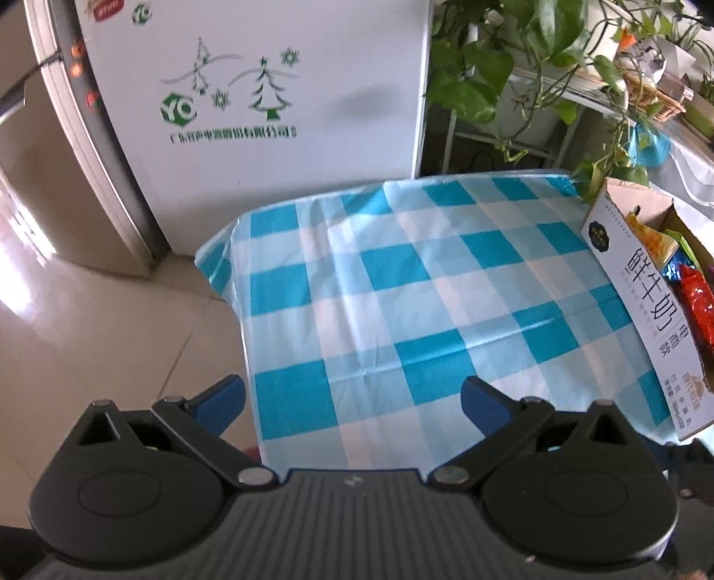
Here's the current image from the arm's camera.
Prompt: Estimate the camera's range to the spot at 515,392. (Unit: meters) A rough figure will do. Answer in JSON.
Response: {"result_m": 0.23}

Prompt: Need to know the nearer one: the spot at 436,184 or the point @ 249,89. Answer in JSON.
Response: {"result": "point @ 249,89"}

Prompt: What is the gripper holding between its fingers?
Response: Nothing; its fingers are open

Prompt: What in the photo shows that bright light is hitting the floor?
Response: Glare on the shiny tiles at left

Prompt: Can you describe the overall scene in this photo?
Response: A black two-fingered gripper faces a table covered with a blue and white checked cloth. A white panel with green printed trees and snowflakes stands behind the table, with leafy green plants to its right. An open cardboard box of colorful packets sits at the right edge, and shiny beige floor tiles show on the left.

